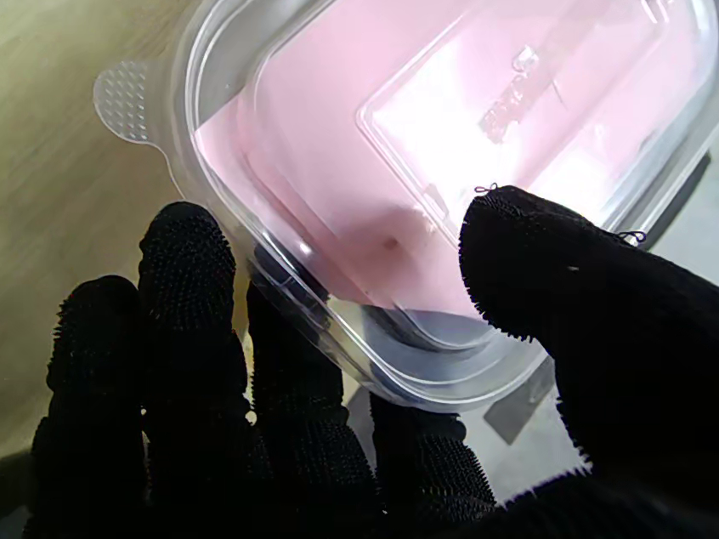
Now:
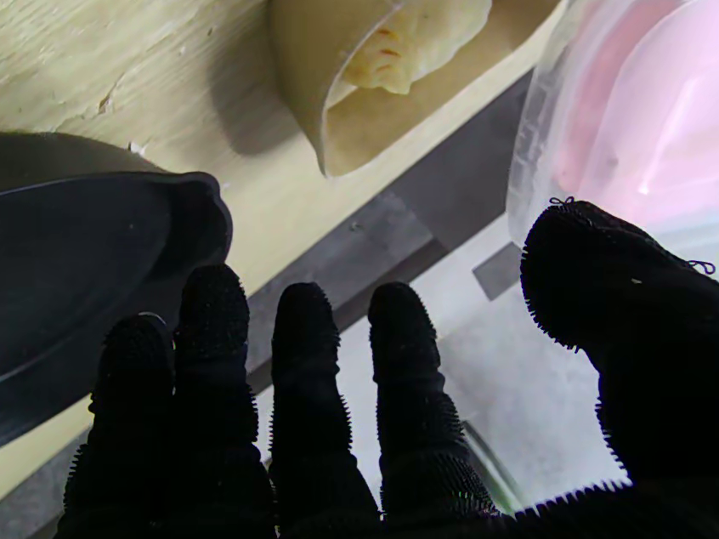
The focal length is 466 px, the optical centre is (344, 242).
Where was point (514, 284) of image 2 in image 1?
[530, 420]
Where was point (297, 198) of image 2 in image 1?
hidden
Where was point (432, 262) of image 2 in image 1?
hidden
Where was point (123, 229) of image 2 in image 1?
hidden
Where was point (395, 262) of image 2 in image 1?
hidden
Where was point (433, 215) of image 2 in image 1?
hidden
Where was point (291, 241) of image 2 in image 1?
hidden
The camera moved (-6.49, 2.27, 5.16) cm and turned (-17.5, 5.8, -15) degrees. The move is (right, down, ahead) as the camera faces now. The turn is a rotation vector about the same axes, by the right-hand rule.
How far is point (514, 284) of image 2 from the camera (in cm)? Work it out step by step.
Same point in image 1: (530, 420)
Lens distortion: small
Corrected for the turn = (530, 420) rotated by (17.5, -5.8, 15) degrees = (437, 299)
Disparity in x = 437 - 514 = -77 px
Pixels from centre = 437 - 344 = 93 px
Depth = (focal length · move right - pixels from centre · move ahead) / disparity = (466 · (-6.49) - 93 · 5.16) / (-77) = (-3024.34 - 479.88) / (-77) = -3504.22 / (-77) = 45.5 cm
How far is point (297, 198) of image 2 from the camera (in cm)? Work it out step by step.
Same point in image 1: hidden, so can't triangulate
Depth by eye ≈ 35.4 cm
